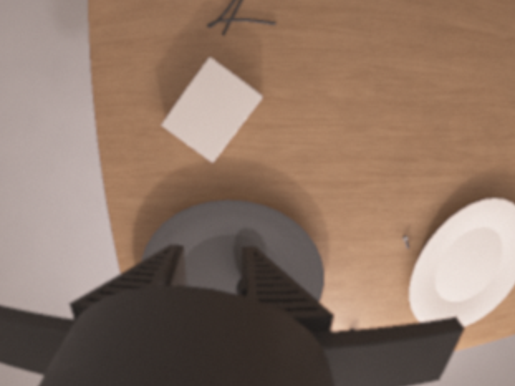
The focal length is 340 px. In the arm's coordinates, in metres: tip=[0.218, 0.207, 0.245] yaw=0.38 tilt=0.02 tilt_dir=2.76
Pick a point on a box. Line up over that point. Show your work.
Box: at (211, 110)
Spot straight below the gripper: (239, 128)
Offset right in the image ≈ -0.032 m
Offset up in the image ≈ 0.025 m
Image right, in the arm's axes = (cos(yaw), sin(yaw)) = (cos(0.38), sin(0.38)) = (0.929, 0.371)
Image up, in the arm's axes = (-sin(yaw), cos(yaw)) = (-0.371, 0.929)
Move = offset right × image right + offset up × image up = -0.032 × (0.929, 0.371) + 0.025 × (-0.371, 0.929) = (-0.039, 0.011) m
Target = tip + move = (0.218, 0.207) + (-0.039, 0.011) = (0.179, 0.218) m
Length of the move = √((-0.039)² + 0.011²) = 0.041 m
Lined up to begin with (within 0.02 m)? 0.041 ≥ 0.02, so no
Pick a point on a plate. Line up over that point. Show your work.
Plate: at (226, 236)
Spot straight below the gripper: (239, 128)
Offset right in the image ≈ -0.016 m
Offset up in the image ≈ -0.144 m
Image right, in the arm's axes = (cos(yaw), sin(yaw)) = (cos(0.38), sin(0.38)) = (0.929, 0.371)
Image up, in the arm's axes = (-sin(yaw), cos(yaw)) = (-0.371, 0.929)
Move = offset right × image right + offset up × image up = -0.016 × (0.929, 0.371) + (-0.144) × (-0.371, 0.929) = (0.039, -0.140) m
Target = tip + move = (0.218, 0.207) + (0.039, -0.140) = (0.257, 0.067) m
Length of the move = √(0.039² + (-0.140)²) = 0.145 m
Lined up to begin with (within 0.02 m)? 0.145 ≥ 0.02, so no
